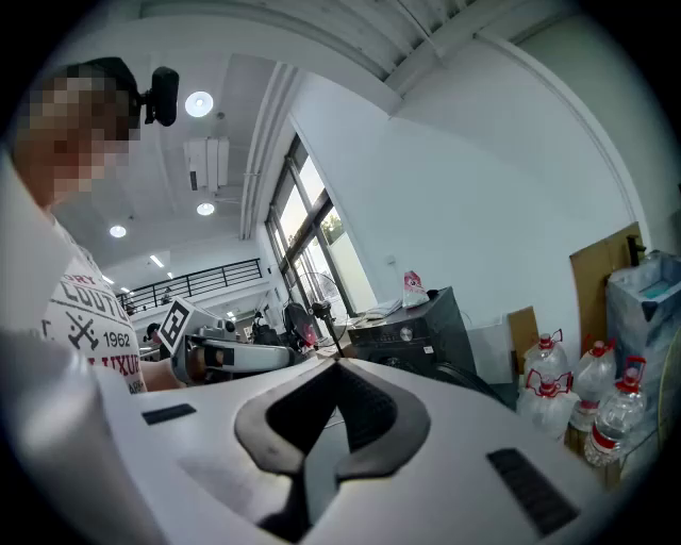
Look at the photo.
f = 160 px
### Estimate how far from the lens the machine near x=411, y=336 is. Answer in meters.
0.66

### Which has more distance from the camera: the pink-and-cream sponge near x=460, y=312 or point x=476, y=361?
Not in this picture

